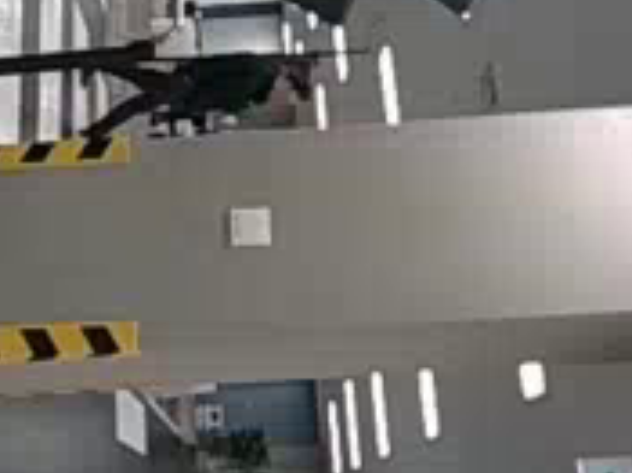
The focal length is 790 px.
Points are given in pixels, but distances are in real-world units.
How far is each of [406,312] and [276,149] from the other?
2.171 ft

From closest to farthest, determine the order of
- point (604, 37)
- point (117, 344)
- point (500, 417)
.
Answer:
point (117, 344), point (604, 37), point (500, 417)

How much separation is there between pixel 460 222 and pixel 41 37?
126.48 inches

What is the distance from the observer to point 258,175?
8.254 ft

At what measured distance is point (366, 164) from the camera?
2.555 metres

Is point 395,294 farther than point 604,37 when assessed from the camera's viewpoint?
No

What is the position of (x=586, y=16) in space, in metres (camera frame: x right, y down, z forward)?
(1.145, -0.945, 3.668)

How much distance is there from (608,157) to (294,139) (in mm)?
973

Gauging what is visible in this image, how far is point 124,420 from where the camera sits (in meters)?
7.123

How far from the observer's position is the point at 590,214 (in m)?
2.539

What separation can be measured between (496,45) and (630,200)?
236.4cm

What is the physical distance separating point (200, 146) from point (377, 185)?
0.578 metres

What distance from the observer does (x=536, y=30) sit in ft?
13.764

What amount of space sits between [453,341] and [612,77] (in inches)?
58.23

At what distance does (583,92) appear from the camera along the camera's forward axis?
3.706 meters

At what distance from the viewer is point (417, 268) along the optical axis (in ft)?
7.999

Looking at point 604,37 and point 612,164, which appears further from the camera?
point 604,37

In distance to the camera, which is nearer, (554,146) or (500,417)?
(554,146)

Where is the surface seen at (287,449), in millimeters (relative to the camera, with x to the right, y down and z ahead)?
(-490, 3423, 12448)

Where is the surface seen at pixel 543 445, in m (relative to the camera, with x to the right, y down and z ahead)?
(1.198, 1.133, 4.361)

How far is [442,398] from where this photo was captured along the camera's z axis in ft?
20.943

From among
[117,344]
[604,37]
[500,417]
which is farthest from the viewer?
[500,417]

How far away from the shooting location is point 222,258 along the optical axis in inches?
94.82
